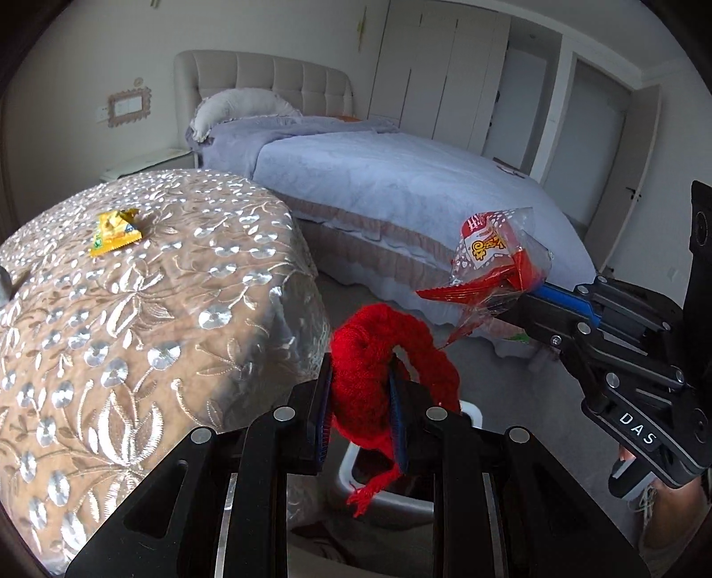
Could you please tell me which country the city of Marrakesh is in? Morocco
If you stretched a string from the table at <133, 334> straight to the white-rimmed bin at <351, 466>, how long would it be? around 0.312 meters
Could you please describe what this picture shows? Black grippers hold a red knitted item and a red and clear wrapper in a bedroom, beside a cloth-covered table and above a bin.
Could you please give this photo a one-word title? Tidying
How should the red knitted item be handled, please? Grip it gently so the yarn doesn't snag or stretch.
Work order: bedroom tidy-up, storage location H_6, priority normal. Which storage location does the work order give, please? H_6
